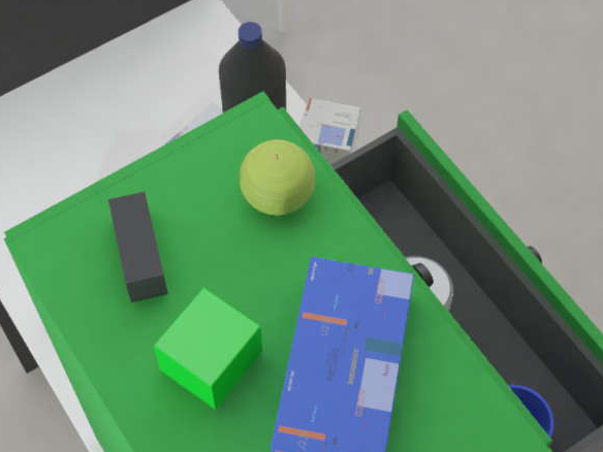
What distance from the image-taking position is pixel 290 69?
9.585 ft

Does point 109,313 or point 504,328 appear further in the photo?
point 504,328

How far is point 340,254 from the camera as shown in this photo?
3.357 feet

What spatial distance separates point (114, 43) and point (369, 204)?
2.144 ft

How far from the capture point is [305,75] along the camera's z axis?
2.91 m

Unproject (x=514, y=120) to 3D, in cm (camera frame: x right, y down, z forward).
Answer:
(52.0, -25.8, 284.6)

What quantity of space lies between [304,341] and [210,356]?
78mm

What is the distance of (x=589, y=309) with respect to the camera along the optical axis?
2.60 metres

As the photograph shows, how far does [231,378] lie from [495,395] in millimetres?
217

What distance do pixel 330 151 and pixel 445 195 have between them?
304 millimetres

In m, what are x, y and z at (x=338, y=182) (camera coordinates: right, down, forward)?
(0.034, -0.041, 1.075)

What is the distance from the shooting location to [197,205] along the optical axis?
3.435ft

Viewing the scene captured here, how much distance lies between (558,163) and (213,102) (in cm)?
130.0

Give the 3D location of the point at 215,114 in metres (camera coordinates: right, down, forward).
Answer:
(-0.127, -0.165, 1.708)

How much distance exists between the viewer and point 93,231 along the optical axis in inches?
40.71

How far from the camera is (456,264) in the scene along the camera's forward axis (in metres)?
1.31

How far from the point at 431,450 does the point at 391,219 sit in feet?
1.47

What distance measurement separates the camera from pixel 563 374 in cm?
122.6

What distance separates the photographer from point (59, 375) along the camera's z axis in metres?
1.55
